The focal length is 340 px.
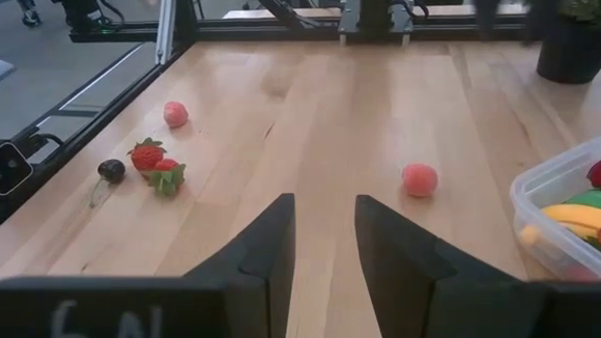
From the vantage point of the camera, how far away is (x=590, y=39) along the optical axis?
396 mm

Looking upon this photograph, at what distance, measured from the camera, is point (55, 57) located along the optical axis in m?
3.31

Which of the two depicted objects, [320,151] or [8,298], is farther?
[320,151]

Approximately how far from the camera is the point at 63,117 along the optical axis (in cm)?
228.0

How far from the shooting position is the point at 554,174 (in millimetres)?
267

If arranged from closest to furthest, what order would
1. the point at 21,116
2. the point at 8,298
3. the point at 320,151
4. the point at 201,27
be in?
the point at 8,298 → the point at 320,151 → the point at 201,27 → the point at 21,116

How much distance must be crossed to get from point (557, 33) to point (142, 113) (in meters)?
0.56

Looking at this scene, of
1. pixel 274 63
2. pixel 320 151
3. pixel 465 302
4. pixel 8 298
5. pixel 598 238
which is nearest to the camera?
pixel 8 298

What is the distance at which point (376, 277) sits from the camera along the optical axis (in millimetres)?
87

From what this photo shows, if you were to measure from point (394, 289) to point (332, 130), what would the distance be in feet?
1.10

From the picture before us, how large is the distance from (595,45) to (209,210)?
48.2cm

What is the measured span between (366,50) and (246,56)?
0.21 m

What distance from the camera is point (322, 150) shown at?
0.38 m

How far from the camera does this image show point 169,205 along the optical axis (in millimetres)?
327

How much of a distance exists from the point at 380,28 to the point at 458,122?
27.0 centimetres

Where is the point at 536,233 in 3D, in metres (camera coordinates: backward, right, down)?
(-0.251, 0.175, 0.048)

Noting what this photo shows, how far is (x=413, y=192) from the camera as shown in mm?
309

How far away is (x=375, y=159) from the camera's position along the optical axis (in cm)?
35.9

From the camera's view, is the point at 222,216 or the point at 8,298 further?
the point at 222,216

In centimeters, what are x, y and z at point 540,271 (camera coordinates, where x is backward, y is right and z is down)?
(-25.1, 17.8, 7.6)

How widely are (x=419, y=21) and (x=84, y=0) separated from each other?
2.246 ft

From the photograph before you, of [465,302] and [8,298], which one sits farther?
[465,302]

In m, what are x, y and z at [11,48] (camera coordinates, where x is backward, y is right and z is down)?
(-3.628, -3.280, -1.371)
